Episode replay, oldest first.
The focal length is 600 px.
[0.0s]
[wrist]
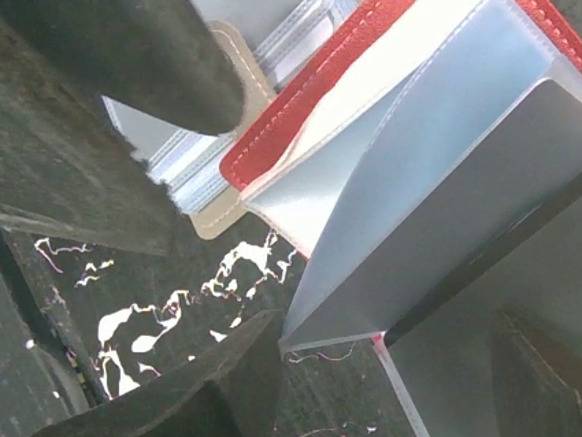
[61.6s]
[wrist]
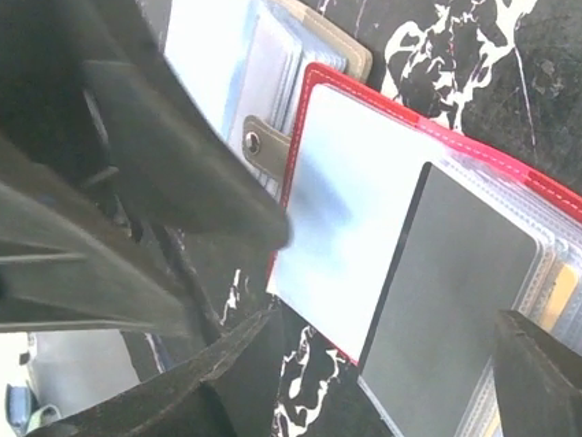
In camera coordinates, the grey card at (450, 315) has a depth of 17.2 centimeters.
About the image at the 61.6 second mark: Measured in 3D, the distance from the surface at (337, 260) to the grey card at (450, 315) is 6.1 centimeters.
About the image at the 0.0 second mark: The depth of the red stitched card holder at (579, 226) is 12.7 centimeters.
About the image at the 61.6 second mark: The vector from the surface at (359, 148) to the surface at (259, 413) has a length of 11.1 centimeters.
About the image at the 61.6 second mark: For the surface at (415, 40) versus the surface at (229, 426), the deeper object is the surface at (415, 40).
